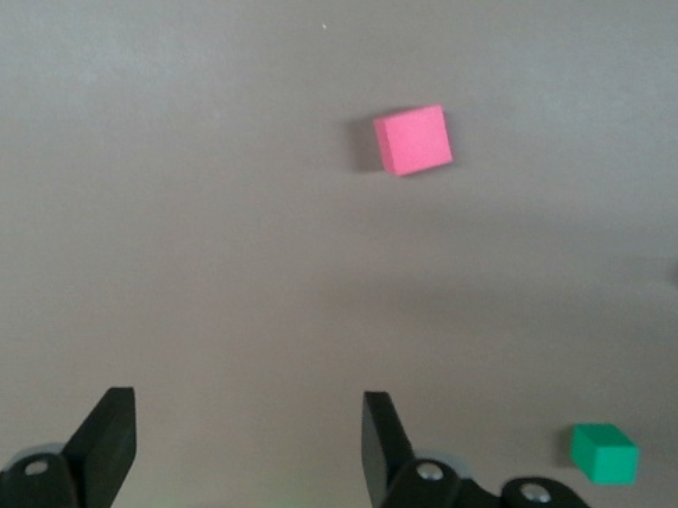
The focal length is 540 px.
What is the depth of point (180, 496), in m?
0.697
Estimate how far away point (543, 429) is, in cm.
68.1
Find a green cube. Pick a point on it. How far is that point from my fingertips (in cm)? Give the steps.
Where the fingertips would meet: pixel (248, 433), depth: about 16.4 cm
Green cube: pixel (607, 457), depth: about 63.3 cm
Forward = object depth - fingertip depth = 63.3 - 16.4 = 46.9 cm
Right of the fingertips: about 39.5 cm
Down from the fingertips: about 20.7 cm
Straight-line distance = sqrt(forward^2 + right^2 + down^2) = sqrt(46.9^2 + 39.5^2 + 20.7^2) = 64.7 cm
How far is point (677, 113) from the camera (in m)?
0.603
